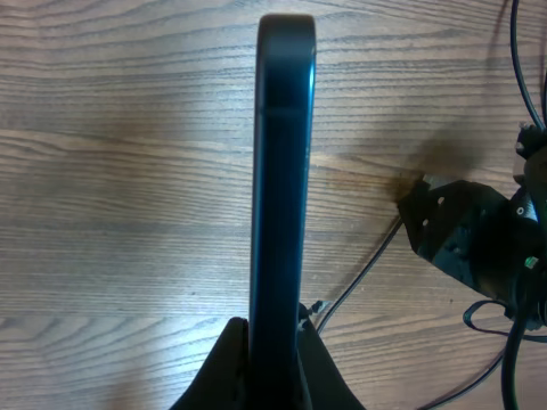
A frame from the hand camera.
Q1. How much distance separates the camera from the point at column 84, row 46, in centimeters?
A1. 27.4 cm, roughly.

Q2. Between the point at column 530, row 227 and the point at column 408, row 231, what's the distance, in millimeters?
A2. roughly 93 mm

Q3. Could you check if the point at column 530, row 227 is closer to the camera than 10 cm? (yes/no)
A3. no

